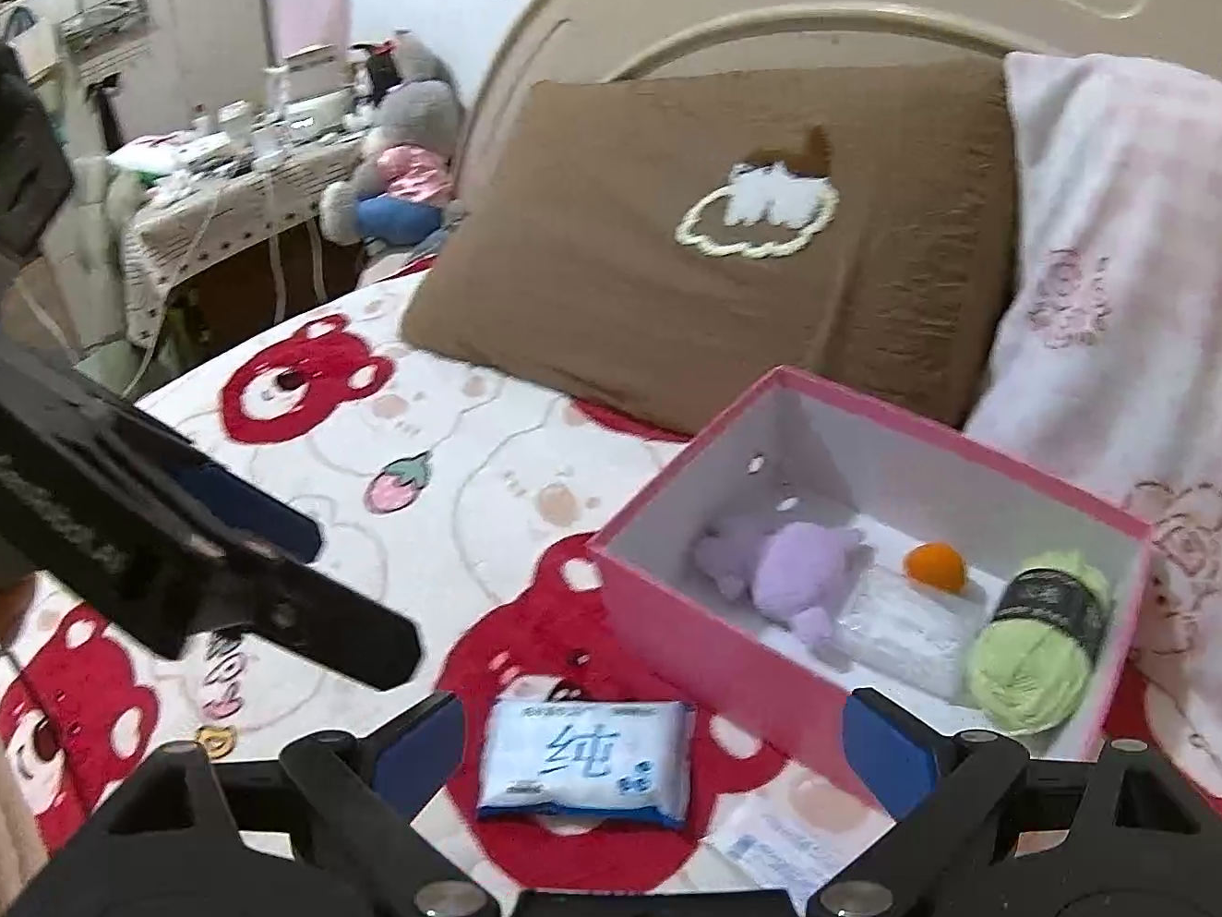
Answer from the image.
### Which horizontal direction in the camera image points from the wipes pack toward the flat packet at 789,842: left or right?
right

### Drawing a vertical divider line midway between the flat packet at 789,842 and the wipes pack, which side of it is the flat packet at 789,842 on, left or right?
right

